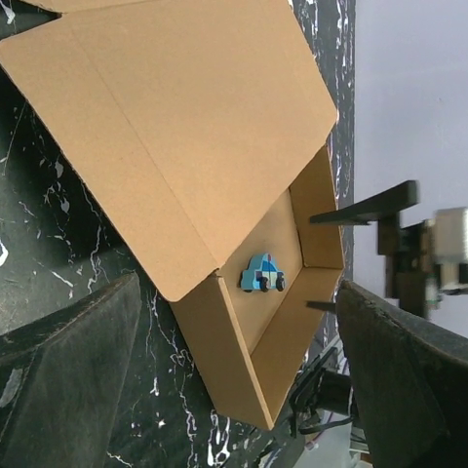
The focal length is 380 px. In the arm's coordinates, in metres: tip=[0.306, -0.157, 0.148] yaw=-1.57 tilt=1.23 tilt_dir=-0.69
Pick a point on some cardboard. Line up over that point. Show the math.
Cardboard: at (187, 109)
Spot straight below the gripper: (32, 262)
Offset right in the picture ≈ 0.096 m
Offset up in the picture ≈ 0.103 m
Picture right, in the arm's axes = (cos(yaw), sin(yaw)) = (cos(-1.57), sin(-1.57)) = (0.001, -1.000)
Picture up, in the arm's axes = (-sin(yaw), cos(yaw)) = (1.000, 0.001)
Move = offset right × picture right + offset up × picture up = 0.096 × (0.001, -1.000) + 0.103 × (1.000, 0.001) = (0.103, -0.096) m
Target = tip + move = (0.306, -0.157) + (0.103, -0.096) = (0.409, -0.253) m
Length of the move = √(0.103² + (-0.096)²) = 0.141 m
Already lined up (within 0.02 m)? 0.141 ≥ 0.02, so no
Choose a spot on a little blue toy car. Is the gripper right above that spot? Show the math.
Little blue toy car: at (261, 275)
Spot straight below the gripper: (32, 262)
Offset right in the picture ≈ 0.239 m
Offset up in the picture ≈ -0.038 m
Picture right, in the arm's axes = (cos(yaw), sin(yaw)) = (cos(-1.57), sin(-1.57)) = (0.001, -1.000)
Picture up, in the arm's axes = (-sin(yaw), cos(yaw)) = (1.000, 0.001)
Move = offset right × picture right + offset up × picture up = 0.239 × (0.001, -1.000) + (-0.038) × (1.000, 0.001) = (-0.038, -0.239) m
Target = tip + move = (0.306, -0.157) + (-0.038, -0.239) = (0.268, -0.396) m
Length of the move = √((-0.038)² + (-0.239)²) = 0.242 m
Lined up (within 0.02 m)? 0.242 ≥ 0.02, so no
